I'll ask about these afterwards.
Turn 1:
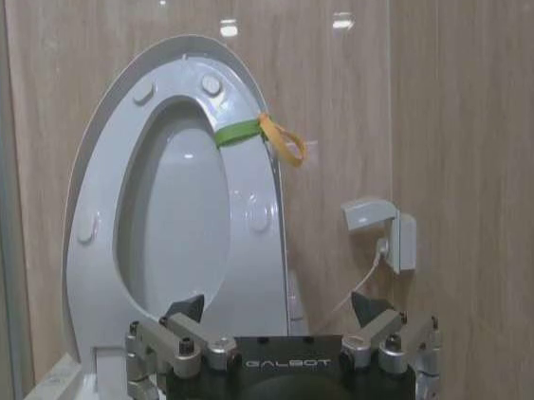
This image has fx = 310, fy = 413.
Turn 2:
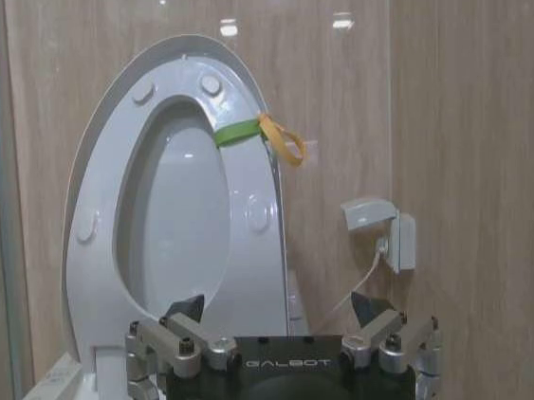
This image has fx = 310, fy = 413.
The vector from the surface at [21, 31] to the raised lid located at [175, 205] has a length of 72.6 cm.
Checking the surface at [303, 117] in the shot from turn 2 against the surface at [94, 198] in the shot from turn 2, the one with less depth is the surface at [94, 198] in the shot from turn 2.
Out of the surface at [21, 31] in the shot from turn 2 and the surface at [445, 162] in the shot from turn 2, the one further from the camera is the surface at [21, 31] in the shot from turn 2.
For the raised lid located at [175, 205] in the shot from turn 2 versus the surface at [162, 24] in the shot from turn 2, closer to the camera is the raised lid located at [175, 205] in the shot from turn 2.
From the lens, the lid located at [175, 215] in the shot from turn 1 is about 58.0 cm away.
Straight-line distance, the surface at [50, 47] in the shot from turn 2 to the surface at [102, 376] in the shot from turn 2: 74.6 cm.
